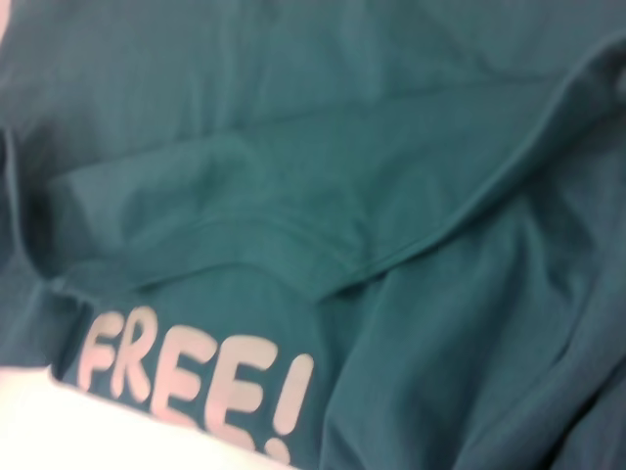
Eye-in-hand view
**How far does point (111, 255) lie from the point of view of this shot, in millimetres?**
360 millimetres.

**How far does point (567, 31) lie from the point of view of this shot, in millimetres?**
231 millimetres.

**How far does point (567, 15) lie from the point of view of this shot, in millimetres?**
231 millimetres.

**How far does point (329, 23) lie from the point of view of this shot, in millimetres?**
298 millimetres.

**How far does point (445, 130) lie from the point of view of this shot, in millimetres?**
251 millimetres.

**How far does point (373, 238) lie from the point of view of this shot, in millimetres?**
265 millimetres.

